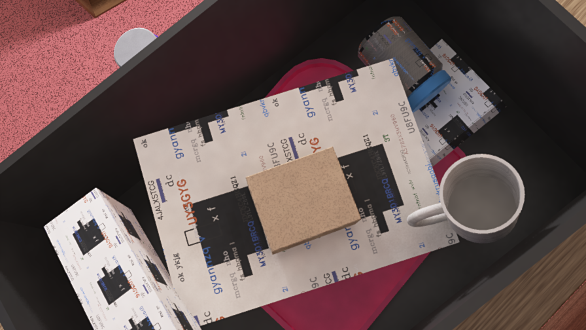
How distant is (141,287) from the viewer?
1.690ft

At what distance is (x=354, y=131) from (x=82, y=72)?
1436mm

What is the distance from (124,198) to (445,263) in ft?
1.45

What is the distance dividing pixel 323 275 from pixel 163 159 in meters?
0.21

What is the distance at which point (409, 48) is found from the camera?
23.90 inches

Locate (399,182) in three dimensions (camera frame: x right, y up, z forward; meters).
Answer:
(0.113, -0.018, 0.586)

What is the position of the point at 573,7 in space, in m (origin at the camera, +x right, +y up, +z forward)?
(0.370, 0.207, 0.727)

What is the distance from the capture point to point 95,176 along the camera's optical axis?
699 millimetres

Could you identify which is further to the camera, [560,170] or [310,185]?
[560,170]

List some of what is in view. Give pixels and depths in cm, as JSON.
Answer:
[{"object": "box", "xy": [303, 200], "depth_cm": 53.4}, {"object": "mug", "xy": [477, 199], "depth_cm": 56.8}, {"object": "jar", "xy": [406, 59], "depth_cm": 60.5}]

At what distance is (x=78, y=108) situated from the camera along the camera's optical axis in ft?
1.89

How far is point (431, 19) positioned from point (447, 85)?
0.15 meters

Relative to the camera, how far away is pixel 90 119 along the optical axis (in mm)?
599

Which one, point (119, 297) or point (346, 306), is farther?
point (346, 306)

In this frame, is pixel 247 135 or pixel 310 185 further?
pixel 247 135

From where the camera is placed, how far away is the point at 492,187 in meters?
0.57

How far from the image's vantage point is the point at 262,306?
2.276 ft

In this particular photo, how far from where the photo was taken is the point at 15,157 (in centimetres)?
57.7
